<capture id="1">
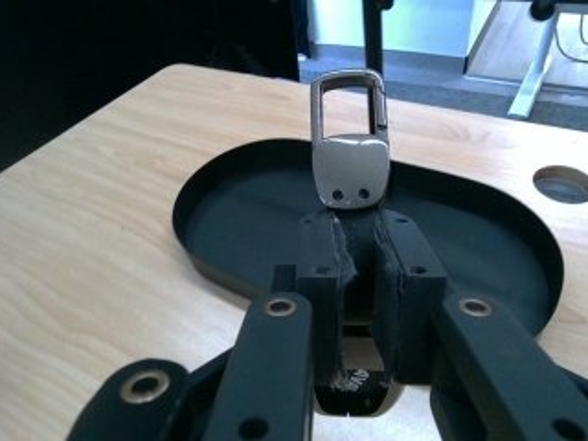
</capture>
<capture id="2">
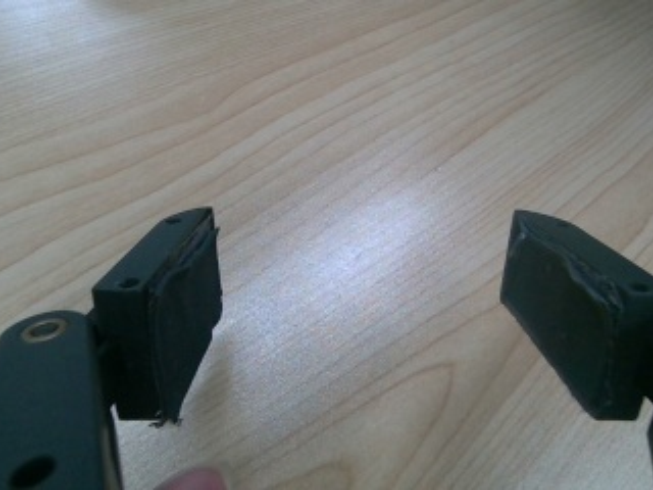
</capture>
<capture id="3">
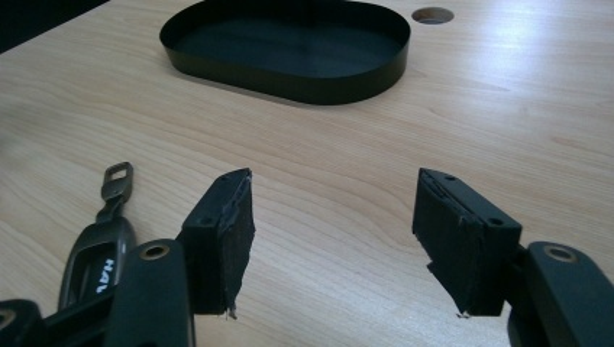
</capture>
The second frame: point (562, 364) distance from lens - 8 cm
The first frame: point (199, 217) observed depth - 36 cm
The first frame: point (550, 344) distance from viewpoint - 24 cm
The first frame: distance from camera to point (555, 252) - 25 cm
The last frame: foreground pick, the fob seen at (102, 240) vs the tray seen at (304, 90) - the fob
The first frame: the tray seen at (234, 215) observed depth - 36 cm
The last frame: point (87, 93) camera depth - 36 cm
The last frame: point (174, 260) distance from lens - 6 cm
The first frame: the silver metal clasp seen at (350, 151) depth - 9 cm
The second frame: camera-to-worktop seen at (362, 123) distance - 17 cm
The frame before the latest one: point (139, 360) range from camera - 7 cm
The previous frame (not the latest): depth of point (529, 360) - 13 cm
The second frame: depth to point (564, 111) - 19 cm
